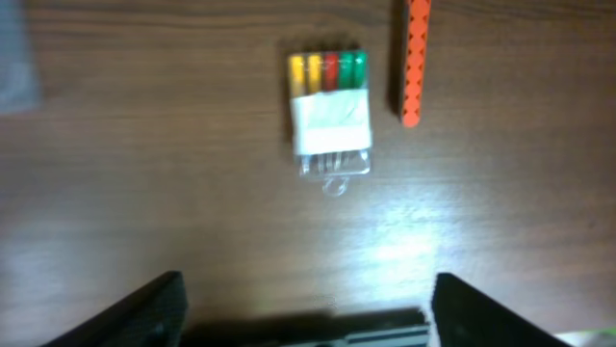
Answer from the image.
Taking depth into account, the spot at column 399, row 254 and the spot at column 577, row 203 are 8 inches apart.
Between the spot at column 317, row 16 and the spot at column 546, row 265, the one more in the foreground is the spot at column 317, row 16.
From the spot at column 304, row 45 to the spot at column 261, row 73 it is 2 inches.
